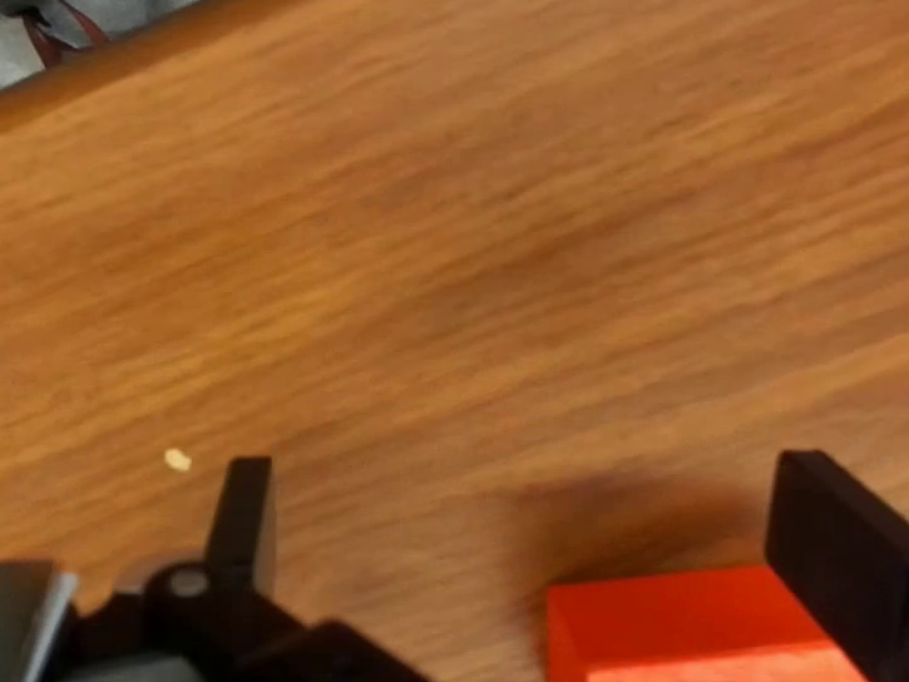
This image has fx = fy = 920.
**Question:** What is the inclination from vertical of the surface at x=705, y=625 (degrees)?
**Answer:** 1

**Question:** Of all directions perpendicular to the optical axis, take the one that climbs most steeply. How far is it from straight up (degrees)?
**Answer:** 71

